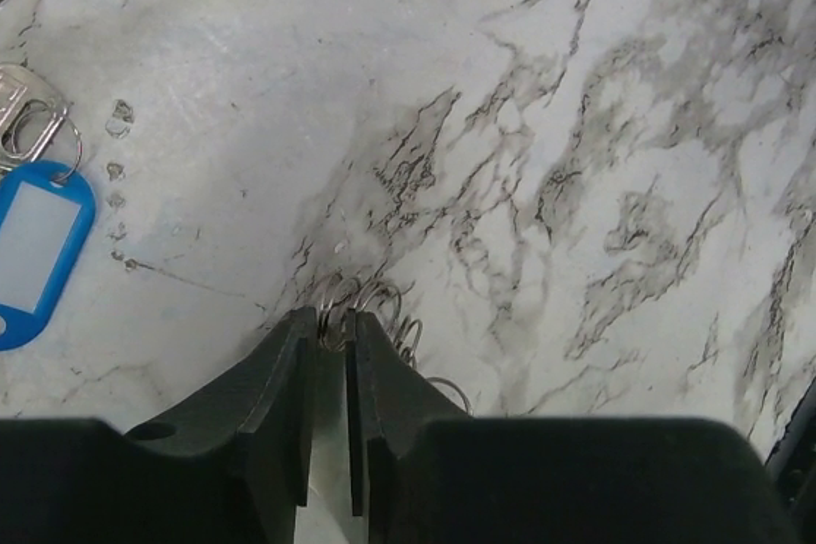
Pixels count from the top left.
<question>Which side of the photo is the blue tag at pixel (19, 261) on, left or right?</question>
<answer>left</answer>
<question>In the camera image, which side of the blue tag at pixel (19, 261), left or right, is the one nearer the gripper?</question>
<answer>right</answer>
